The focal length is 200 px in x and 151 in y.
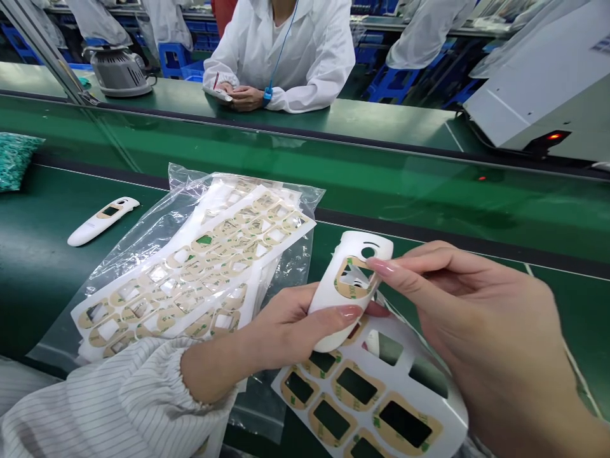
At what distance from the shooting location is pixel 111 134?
565 millimetres

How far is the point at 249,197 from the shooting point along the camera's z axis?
30.3 centimetres

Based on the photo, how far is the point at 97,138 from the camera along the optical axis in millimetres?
546

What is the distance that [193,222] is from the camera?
0.872ft

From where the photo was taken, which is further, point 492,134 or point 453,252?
point 492,134

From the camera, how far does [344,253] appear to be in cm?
18.2

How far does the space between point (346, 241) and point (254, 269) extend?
5.39 inches

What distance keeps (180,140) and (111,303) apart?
36.30 inches

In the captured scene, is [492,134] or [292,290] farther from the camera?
[492,134]

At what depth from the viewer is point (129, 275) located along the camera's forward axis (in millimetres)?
206

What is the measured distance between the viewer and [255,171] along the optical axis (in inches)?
40.75

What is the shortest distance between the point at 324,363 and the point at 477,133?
0.86 m

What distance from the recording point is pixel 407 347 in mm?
181

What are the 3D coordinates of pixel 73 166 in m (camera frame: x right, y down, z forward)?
(-0.484, -0.178, 0.296)

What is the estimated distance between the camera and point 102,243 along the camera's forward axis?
24.1cm

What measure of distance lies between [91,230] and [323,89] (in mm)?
774

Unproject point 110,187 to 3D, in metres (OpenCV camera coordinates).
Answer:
(-0.381, -0.112, 0.300)

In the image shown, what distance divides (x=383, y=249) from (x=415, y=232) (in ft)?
0.82

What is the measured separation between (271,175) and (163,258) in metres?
0.99

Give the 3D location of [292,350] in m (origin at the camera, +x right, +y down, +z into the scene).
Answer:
(-0.010, 0.112, 0.144)
